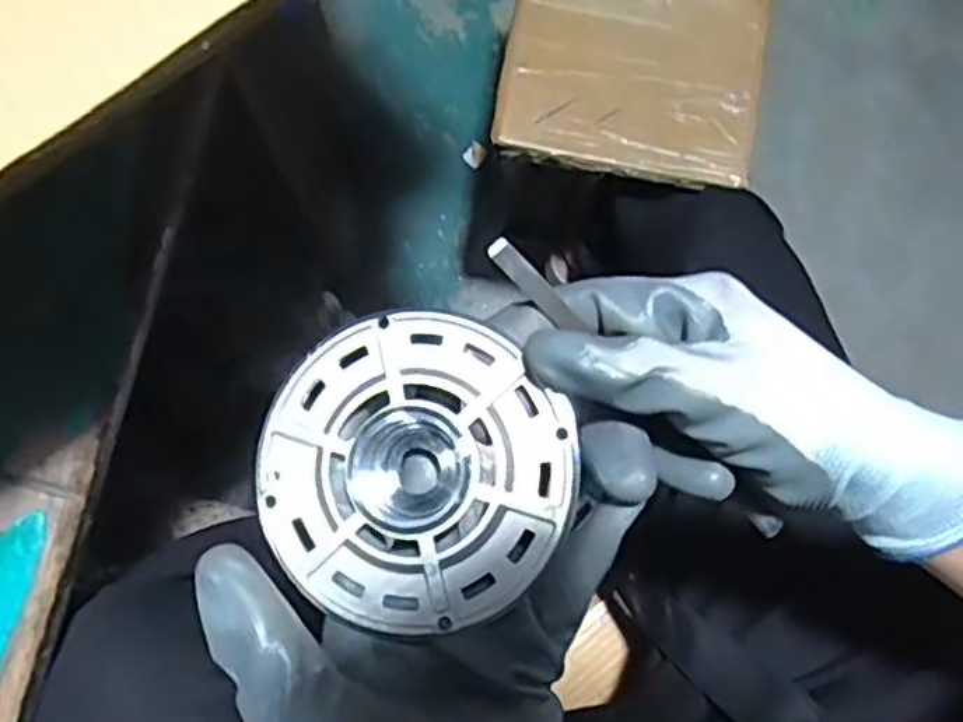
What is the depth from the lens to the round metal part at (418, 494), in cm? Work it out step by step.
Opposite edges: (255, 473), (579, 473)
Real size across the line of sight ≈ 11.2 cm
Size in pixels = 579 - 255 = 324 px
Focal length ≈ 860 px
Distance from the camera = focal length × real size / size in pixels = 860 × 11.2 / 324 = 29.7 cm
